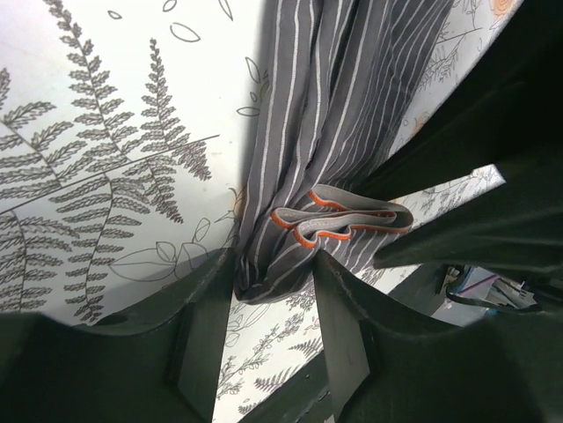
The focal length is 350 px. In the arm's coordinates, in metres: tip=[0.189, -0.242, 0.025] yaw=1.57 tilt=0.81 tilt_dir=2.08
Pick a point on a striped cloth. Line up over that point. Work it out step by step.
Striped cloth: at (348, 61)
Spot straight below the gripper: (271, 256)
Gap right in the image ≈ 0.044 m
Gap up in the image ≈ 0.075 m
Image right, in the arm's axes = (cos(yaw), sin(yaw)) = (cos(1.57), sin(1.57)) = (0.001, 1.000)
Image up, in the arm's axes = (-sin(yaw), cos(yaw)) = (-1.000, 0.001)
Move = gap right × image right + gap up × image up = 0.044 × (0.001, 1.000) + 0.075 × (-1.000, 0.001) = (-0.075, 0.044) m
New position = tip + move = (0.189, -0.242) + (-0.075, 0.044) = (0.114, -0.198) m
Length of the move = √((-0.075)² + 0.044²) = 0.087 m
Lined up before the move (within 0.02 m)? 0.087 ≥ 0.02, so no
